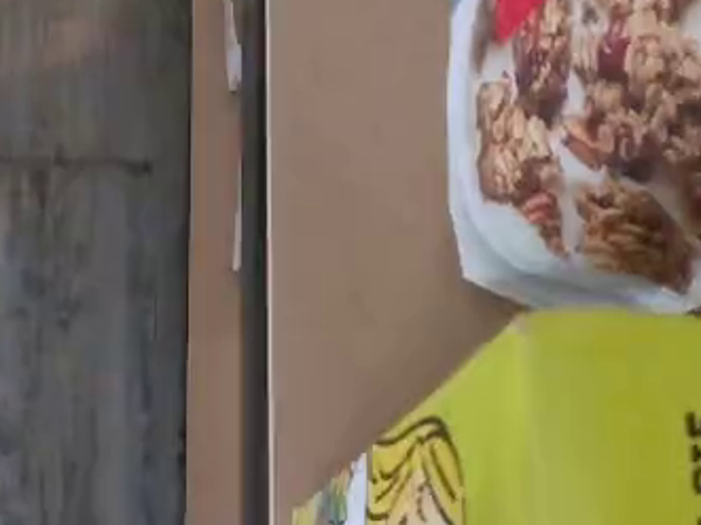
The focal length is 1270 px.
Tell me the distance between the camera and the spot at (570, 164). I need it in millimetres. Roughly is fine. Roughly 263 mm.
Tell me the distance between the camera and the spot at (695, 236). I need it in millimetres. Roughly is fine. Roughly 248 mm.
Tell me the distance between the camera and the spot at (210, 191). I need it in millimetres. Roughly is fine. Roughly 1024 mm.
Tell me the distance between the camera and the spot at (699, 511). I need it in millimetres. Roughly is fine. Roughly 142 mm.
Tell me the distance between the camera and the spot at (564, 39). I need it in millimetres. Roughly is fine. Roughly 261 mm.
Tell me the distance between the camera and the spot at (248, 151). I need it in millimetres. Roughly is fine. Roughly 362 mm.
